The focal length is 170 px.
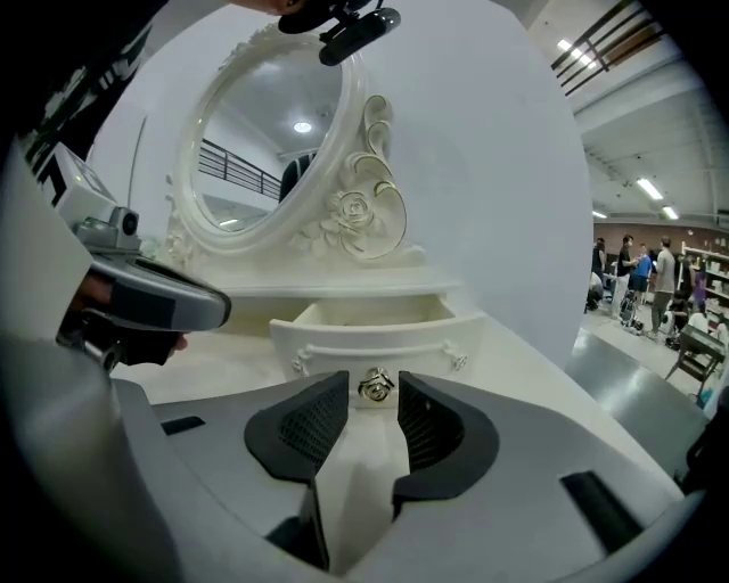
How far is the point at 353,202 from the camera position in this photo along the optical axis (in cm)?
25.4

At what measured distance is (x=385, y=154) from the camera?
0.789 ft

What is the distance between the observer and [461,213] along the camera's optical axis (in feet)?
0.870

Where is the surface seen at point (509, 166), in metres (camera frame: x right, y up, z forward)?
(0.273, 0.240, 0.232)

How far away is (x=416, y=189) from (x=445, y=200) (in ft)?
0.181

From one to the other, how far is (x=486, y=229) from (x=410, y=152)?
192 mm

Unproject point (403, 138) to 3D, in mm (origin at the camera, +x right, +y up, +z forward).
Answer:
(59, 259, 232)

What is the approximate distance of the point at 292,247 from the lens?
29.8 cm

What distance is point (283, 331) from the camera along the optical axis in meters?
0.117

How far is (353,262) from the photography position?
292mm

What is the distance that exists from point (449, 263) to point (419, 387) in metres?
0.259

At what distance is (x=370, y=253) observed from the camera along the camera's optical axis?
0.933 ft

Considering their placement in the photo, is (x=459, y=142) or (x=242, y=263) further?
(x=242, y=263)

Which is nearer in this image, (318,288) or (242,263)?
(318,288)

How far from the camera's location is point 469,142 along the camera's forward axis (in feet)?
0.744

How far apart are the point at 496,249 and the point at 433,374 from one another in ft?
0.934

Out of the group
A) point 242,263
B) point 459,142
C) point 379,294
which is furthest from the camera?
point 242,263

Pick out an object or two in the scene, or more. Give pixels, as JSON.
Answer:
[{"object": "little metal knob", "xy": [377, 384]}]
